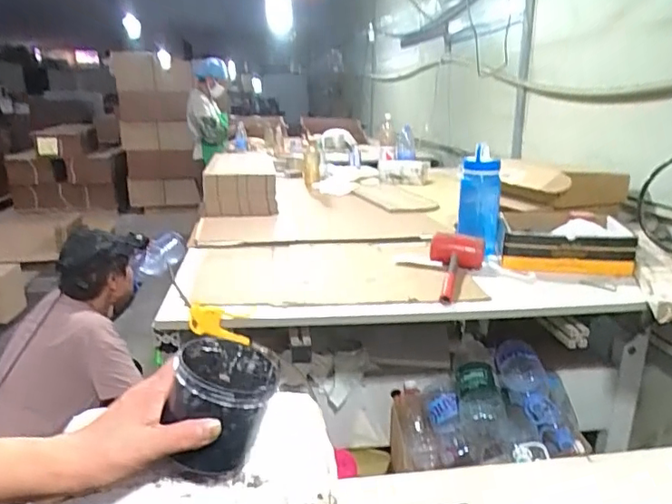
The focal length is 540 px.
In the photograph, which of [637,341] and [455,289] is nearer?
[455,289]

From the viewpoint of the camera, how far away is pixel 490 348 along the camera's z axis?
1497 mm

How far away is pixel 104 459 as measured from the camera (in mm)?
381

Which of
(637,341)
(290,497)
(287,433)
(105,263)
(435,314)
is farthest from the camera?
(105,263)

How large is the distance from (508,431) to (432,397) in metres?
0.250

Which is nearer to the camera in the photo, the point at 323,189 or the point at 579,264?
the point at 579,264

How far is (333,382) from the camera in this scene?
1479 millimetres

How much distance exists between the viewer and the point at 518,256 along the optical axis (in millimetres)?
1347

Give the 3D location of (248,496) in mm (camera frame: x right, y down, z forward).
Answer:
(-71, 198, 438)

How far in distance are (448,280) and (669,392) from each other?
836 mm

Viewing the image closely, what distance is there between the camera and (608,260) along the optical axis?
4.203 feet

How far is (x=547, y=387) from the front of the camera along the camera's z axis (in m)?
1.328

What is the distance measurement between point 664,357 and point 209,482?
152.5cm

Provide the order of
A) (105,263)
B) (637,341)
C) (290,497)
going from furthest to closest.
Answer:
(105,263) → (637,341) → (290,497)

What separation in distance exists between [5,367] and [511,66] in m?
2.365

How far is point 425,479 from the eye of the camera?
0.588 m

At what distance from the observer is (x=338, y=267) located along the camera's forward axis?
159.1 cm

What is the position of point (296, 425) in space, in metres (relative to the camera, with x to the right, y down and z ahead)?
(-0.037, 0.161, 0.500)

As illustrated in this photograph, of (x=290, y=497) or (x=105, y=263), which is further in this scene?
(x=105, y=263)

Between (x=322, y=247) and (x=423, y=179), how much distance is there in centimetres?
110.8

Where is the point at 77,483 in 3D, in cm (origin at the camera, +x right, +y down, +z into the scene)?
(-18.2, 16.3, 37.9)

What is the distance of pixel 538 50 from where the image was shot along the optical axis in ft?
7.729

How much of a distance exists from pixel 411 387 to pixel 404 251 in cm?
37.7
